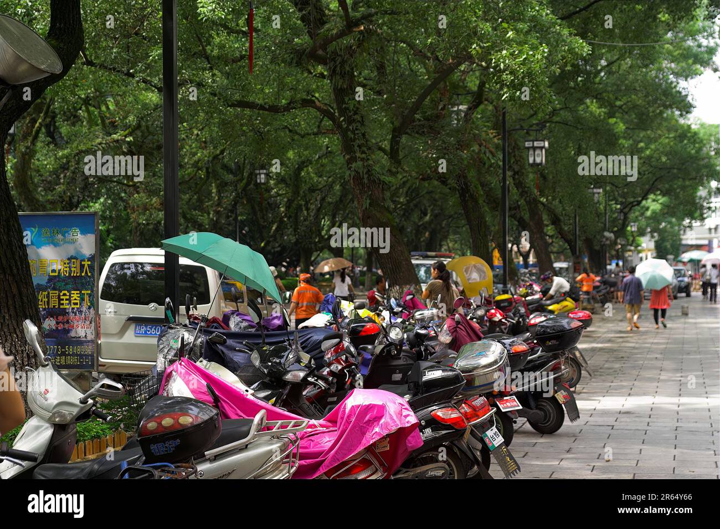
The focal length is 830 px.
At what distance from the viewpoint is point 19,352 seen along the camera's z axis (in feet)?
24.2

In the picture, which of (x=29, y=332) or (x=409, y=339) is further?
(x=409, y=339)

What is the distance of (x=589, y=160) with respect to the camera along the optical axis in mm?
26938

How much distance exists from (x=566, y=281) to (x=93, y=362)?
1171 centimetres

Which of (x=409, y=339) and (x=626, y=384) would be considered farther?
(x=626, y=384)

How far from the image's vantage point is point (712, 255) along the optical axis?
37.5 meters

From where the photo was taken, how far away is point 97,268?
8695 mm

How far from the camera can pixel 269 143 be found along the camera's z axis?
18406 millimetres

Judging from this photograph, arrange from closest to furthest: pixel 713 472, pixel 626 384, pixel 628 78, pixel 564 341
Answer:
pixel 713 472 → pixel 564 341 → pixel 626 384 → pixel 628 78

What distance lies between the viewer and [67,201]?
26781mm

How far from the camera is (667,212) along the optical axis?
4841cm

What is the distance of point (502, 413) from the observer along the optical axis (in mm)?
7680

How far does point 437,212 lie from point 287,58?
31950 millimetres

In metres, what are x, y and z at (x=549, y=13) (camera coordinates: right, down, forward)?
(3.29, -4.37, 14.45)

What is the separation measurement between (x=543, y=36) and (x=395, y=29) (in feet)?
8.32

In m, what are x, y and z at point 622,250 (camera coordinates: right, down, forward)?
(21.10, -1.16, 66.56)

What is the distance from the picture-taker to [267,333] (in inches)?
327

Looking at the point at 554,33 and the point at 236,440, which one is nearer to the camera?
the point at 236,440

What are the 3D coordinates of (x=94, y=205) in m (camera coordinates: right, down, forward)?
(-9.75, -2.16, 30.50)

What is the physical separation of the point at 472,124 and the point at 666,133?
85.1 feet

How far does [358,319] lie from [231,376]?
2.49 meters

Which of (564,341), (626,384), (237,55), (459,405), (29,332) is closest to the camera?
(29,332)

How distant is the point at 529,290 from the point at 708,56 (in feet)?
79.2
